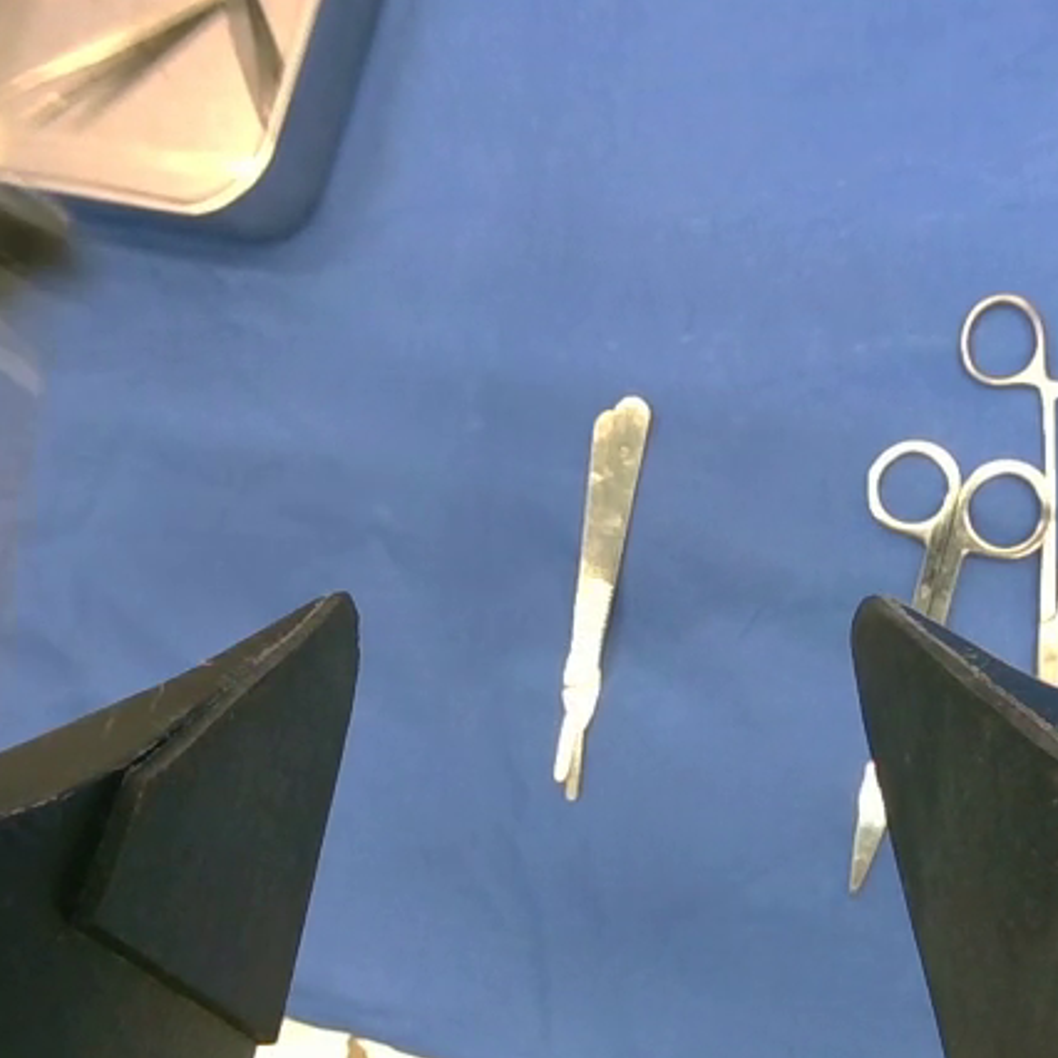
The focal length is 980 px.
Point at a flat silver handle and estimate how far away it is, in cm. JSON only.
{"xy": [599, 567], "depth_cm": 31.6}
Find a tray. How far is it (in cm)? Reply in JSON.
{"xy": [311, 170], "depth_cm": 36.0}
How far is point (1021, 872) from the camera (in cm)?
9.0
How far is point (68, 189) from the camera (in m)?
0.362
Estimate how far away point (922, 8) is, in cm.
32.2
